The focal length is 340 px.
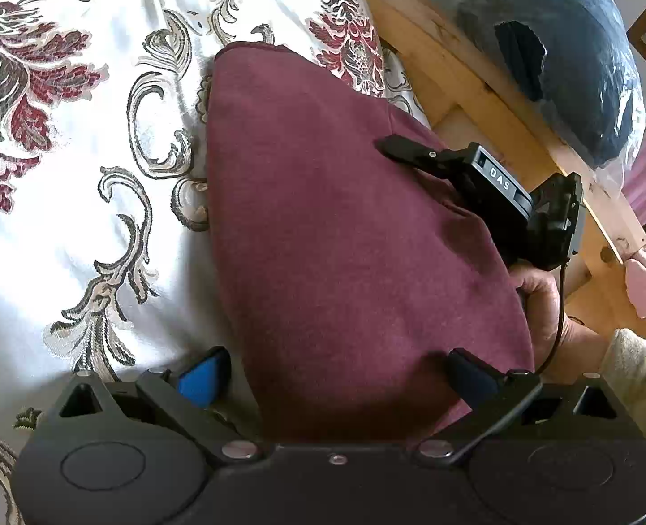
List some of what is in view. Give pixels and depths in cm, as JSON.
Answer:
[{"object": "wooden bed rail", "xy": [492, 97], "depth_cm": 38.7}, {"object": "maroon garment", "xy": [335, 241], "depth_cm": 15.7}, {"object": "floral bedspread", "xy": [66, 187], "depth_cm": 12.8}]

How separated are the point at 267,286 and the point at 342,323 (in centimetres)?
3.5

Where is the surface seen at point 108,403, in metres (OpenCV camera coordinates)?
(-0.056, 0.036, 0.068)

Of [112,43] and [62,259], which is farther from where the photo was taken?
[112,43]

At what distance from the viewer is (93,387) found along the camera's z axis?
0.245 feet

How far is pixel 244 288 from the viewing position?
0.14 m

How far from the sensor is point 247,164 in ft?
0.54

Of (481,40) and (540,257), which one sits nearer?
(540,257)

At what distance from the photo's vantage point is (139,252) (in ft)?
0.48

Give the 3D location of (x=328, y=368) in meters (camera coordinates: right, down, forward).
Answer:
(0.002, 0.042, 0.129)

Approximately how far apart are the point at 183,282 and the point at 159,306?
18 millimetres

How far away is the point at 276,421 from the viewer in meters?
0.13

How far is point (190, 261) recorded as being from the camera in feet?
0.54

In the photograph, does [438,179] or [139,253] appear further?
[438,179]

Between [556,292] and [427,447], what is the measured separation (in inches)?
9.71

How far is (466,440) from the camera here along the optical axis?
5.9cm

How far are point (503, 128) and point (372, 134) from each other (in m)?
0.28

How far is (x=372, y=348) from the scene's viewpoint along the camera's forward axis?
0.14 m
